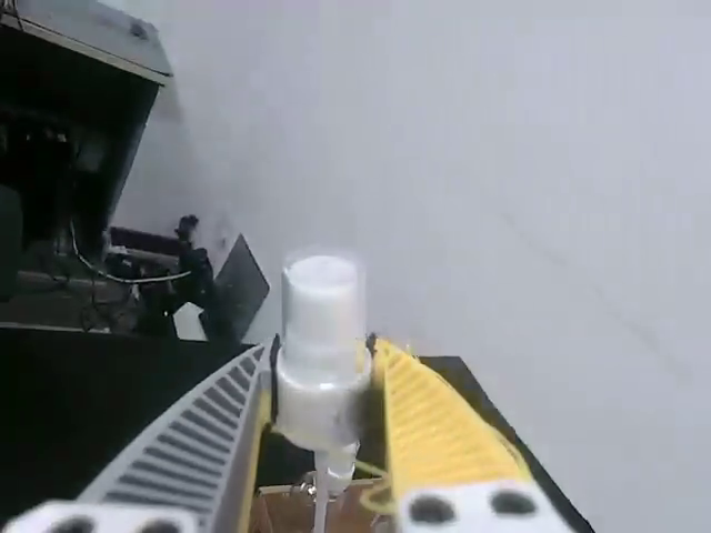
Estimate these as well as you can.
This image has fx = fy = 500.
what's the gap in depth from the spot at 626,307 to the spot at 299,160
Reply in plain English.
The distance from the camera to the spot at 299,160 minus the distance to the spot at 626,307 comes out to 0.7 m.

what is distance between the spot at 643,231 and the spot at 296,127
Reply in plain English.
The spot at 643,231 and the spot at 296,127 sit about 0.9 m from each other.

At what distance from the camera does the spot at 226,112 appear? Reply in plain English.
The camera is separated from the spot at 226,112 by 1.6 m.

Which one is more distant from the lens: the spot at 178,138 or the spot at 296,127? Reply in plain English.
Between the spot at 178,138 and the spot at 296,127, the one lying at greater depth is the spot at 178,138.

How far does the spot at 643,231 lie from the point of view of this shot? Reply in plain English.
The spot at 643,231 has a depth from the camera of 0.7 m.

